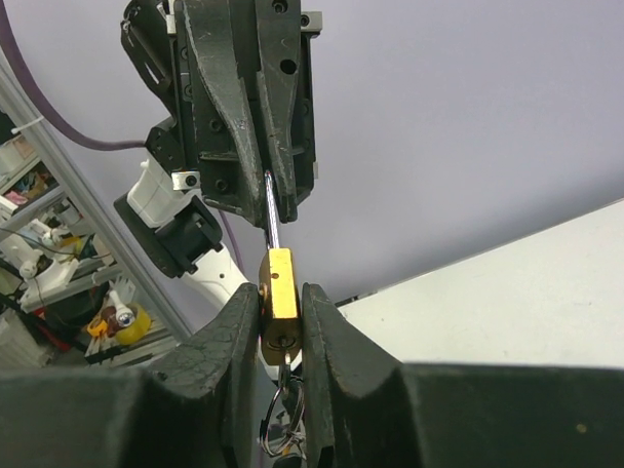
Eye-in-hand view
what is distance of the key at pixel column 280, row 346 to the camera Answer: 5.3 in
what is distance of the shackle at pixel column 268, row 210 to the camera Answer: 6.5 in
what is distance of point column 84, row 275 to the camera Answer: 52.4 in
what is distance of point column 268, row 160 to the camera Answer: 7.0 in
